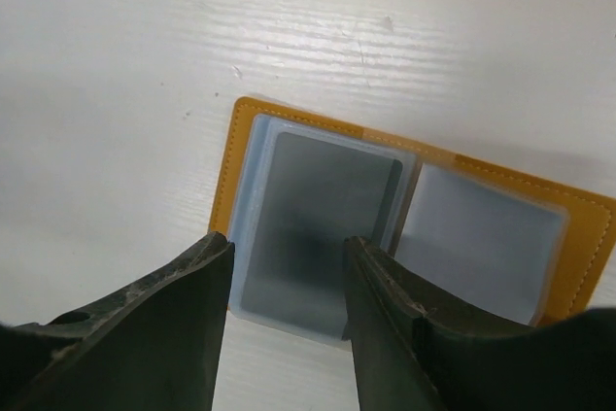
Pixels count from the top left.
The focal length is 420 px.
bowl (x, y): Not in this picture.
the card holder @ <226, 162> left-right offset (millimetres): left 29
